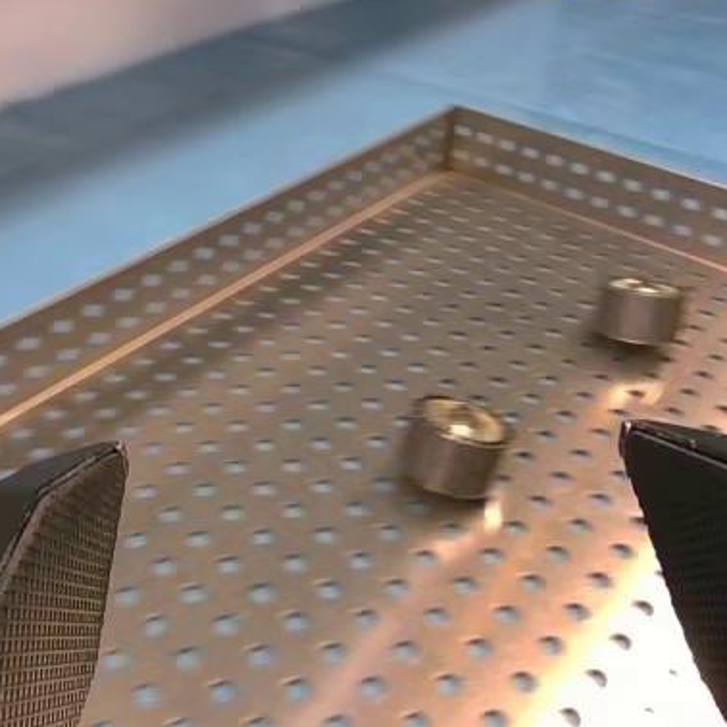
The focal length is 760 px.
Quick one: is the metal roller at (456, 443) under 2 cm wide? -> no
